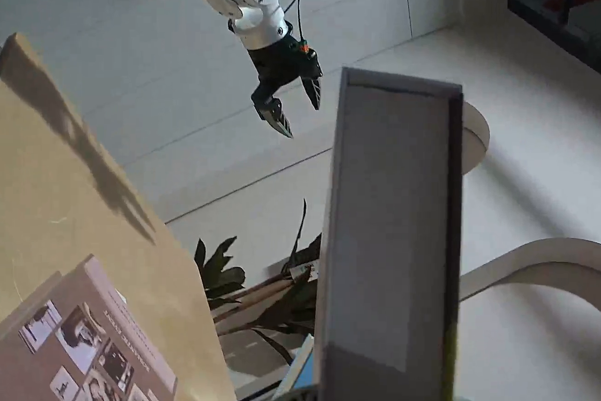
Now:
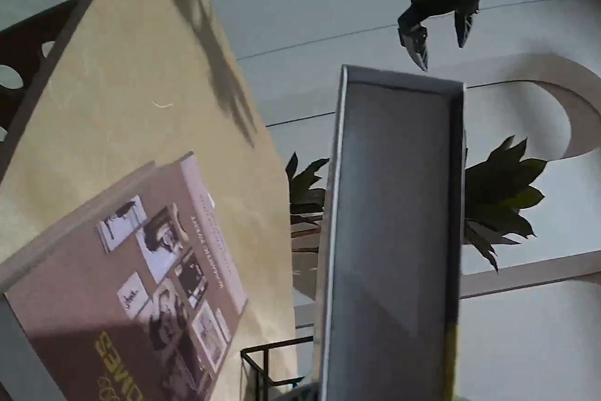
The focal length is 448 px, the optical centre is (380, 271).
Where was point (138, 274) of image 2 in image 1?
[65, 368]
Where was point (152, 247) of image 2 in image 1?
[72, 343]
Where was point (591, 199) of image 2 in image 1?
[488, 209]
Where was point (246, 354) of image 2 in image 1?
out of view
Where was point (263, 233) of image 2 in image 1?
[182, 319]
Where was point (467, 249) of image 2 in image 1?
hidden
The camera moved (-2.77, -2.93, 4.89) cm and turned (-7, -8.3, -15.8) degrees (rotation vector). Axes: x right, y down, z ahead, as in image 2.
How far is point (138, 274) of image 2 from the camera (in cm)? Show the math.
Match in image 1: (65, 368)
Lens distortion: too large to triangulate
Depth by eye ≈ 29.1 cm
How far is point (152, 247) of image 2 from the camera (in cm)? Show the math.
Match in image 1: (72, 343)
Lens distortion: too large to triangulate
Depth by eye ≈ 31.5 cm
